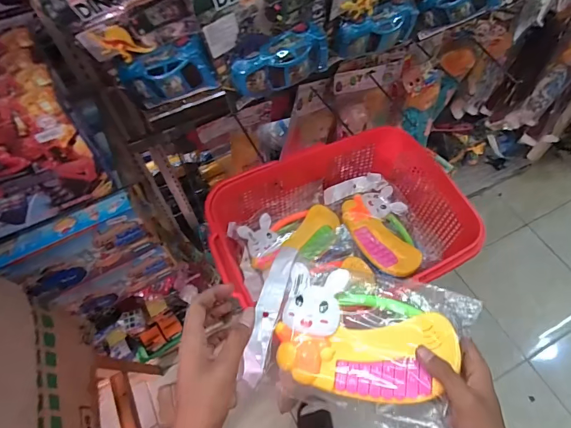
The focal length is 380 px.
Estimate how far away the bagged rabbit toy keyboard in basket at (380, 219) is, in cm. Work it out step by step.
Edges: (346, 180), (414, 273)
True size ≈ 21.8 cm
Apparent size = √((414 − 346)² + (273 − 180)²) = 115 px
Distance = focal length × true size ÷ apparent size = 380 × 21.8 ÷ 115 = 72.0 cm
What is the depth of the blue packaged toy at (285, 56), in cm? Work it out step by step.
Edges: (232, 85), (327, 40)
True size ≈ 16.3 cm
Apparent size = √((327 − 232)² + (85 − 40)²) = 105 px
Distance = focal length × true size ÷ apparent size = 380 × 16.3 ÷ 105 = 59.0 cm
